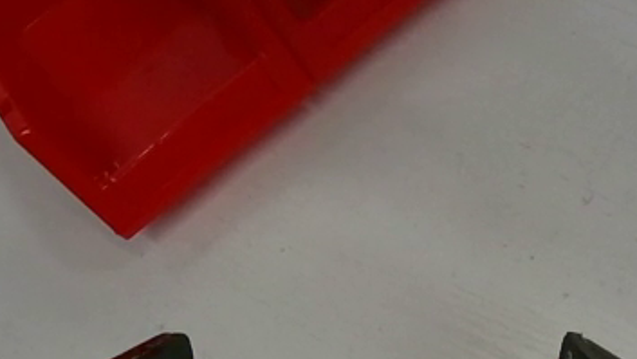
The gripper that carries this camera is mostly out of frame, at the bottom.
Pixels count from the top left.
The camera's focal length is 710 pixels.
L/R offset from the jaws to the red tray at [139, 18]: 14.7 cm to the left
